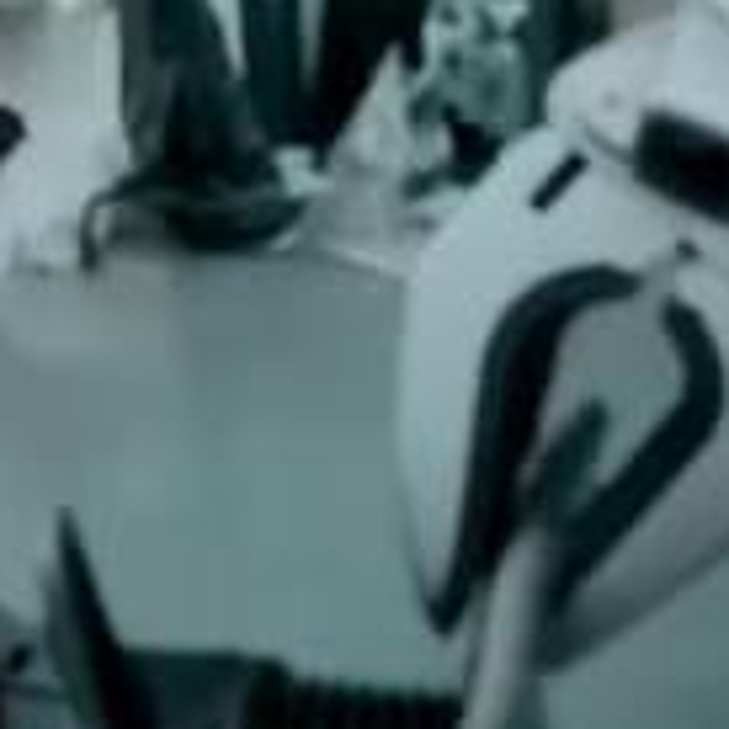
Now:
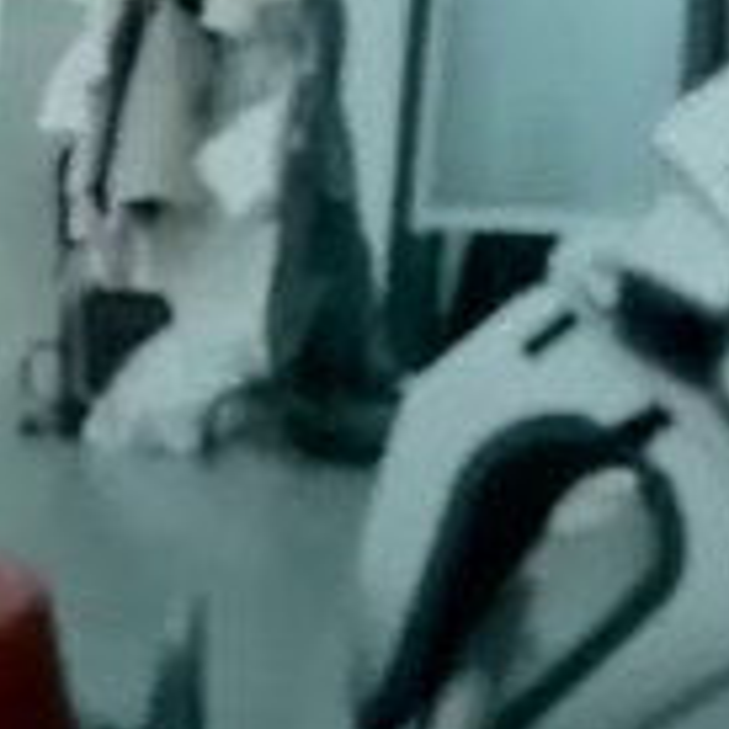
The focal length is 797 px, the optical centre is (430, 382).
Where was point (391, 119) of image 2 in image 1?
out of view
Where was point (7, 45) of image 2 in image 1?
out of view
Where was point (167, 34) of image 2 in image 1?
out of view
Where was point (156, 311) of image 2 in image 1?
[7, 125]
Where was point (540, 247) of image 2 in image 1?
out of view
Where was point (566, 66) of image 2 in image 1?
out of view
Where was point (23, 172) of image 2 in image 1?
out of view
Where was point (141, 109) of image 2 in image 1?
out of view
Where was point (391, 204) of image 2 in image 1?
out of view
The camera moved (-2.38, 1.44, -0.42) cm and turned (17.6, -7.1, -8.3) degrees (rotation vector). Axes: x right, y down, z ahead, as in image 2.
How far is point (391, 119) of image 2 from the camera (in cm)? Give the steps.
Same point in image 1: out of view, so can't triangulate
Depth by eye ≈ 221.5 cm
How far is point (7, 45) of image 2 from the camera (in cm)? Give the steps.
Same point in image 1: out of view, so can't triangulate
Depth by eye ≈ 254.2 cm
